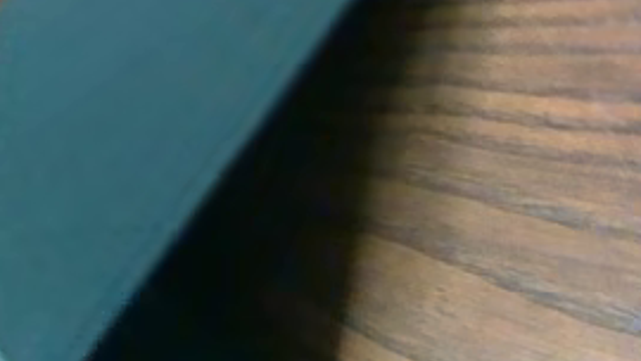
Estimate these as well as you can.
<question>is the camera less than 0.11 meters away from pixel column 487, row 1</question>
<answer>Nope</answer>
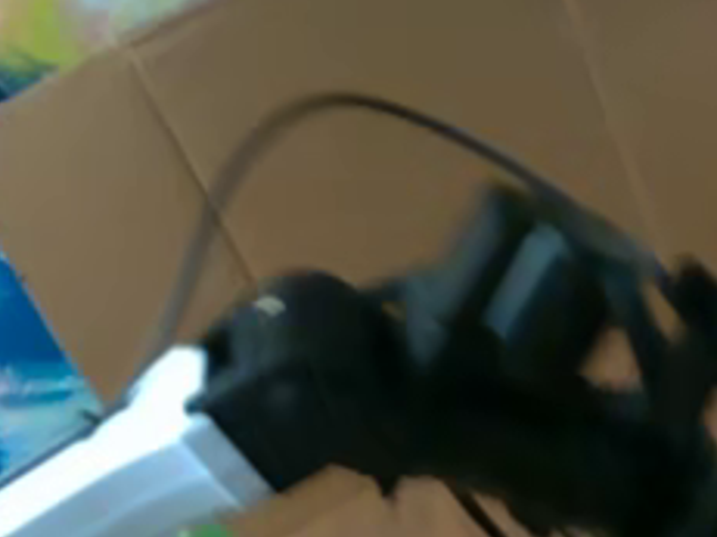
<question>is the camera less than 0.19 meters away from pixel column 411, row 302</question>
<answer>Nope</answer>
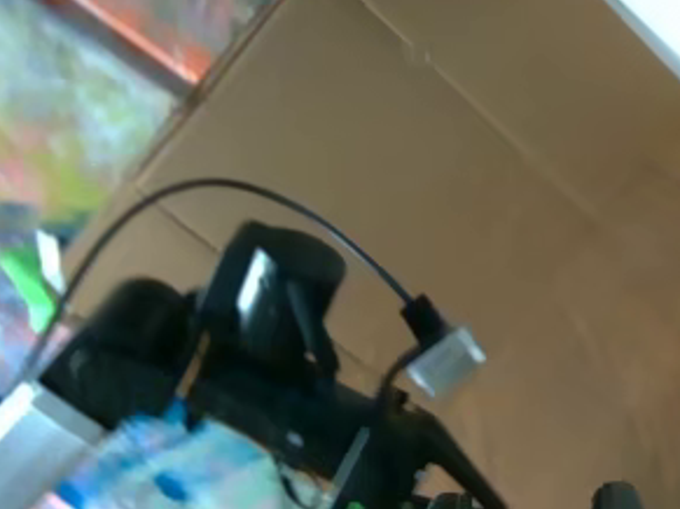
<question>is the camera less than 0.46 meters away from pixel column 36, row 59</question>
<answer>Nope</answer>
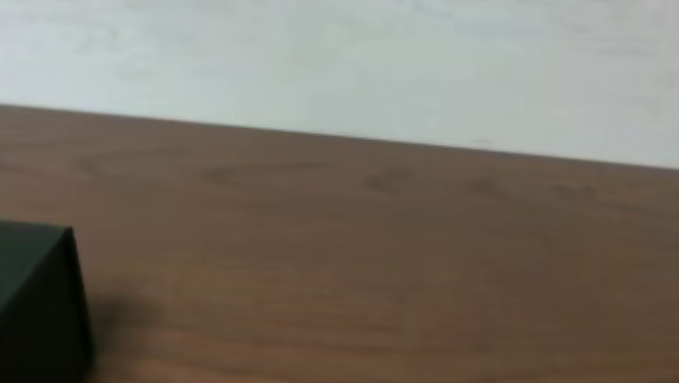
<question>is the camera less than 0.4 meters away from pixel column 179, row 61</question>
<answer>Nope</answer>
